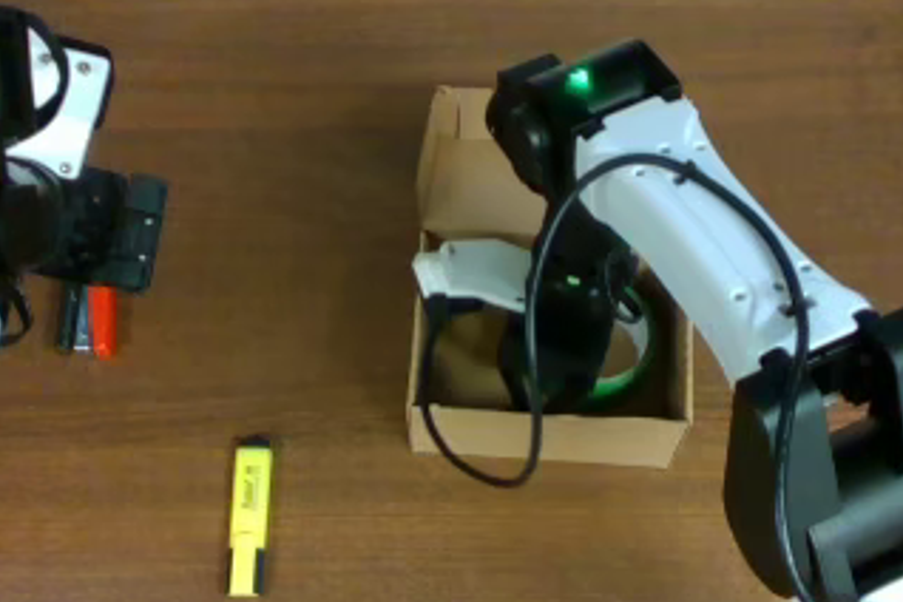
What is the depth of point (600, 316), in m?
0.810
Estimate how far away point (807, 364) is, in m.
0.570
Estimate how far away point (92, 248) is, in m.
0.720
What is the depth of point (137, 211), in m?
0.745
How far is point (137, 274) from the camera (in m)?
0.745
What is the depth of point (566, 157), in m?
0.694
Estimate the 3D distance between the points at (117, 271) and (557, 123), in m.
0.265
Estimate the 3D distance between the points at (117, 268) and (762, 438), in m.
0.384
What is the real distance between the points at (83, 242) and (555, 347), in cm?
28.6
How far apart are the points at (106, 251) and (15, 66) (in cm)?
13.4
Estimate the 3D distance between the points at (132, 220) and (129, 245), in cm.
1.5
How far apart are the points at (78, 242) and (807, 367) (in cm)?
40.1
